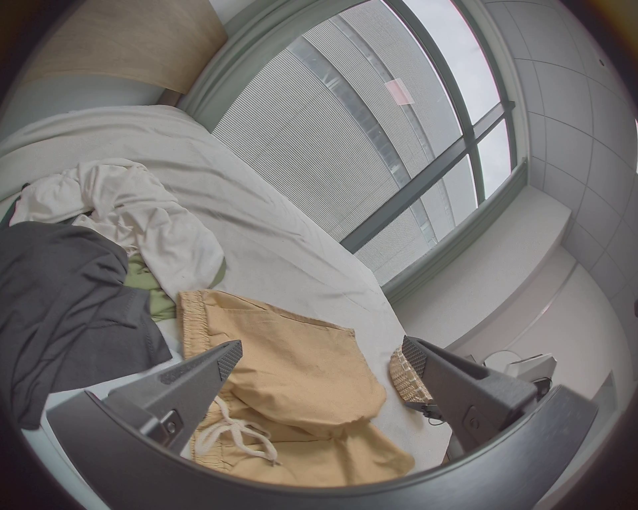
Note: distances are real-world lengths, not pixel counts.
### What is the distance between the spot at (x=305, y=268) and the spot at (x=276, y=215), measured point to point?
About 274 mm apart.

### Give the depth of the spot at (x=297, y=247) relative to the camera.
The spot at (x=297, y=247) sits about 639 mm away.

### Any idea how far the spot at (x=297, y=247) is from the spot at (x=426, y=243)?
Best guess: 1600 mm.

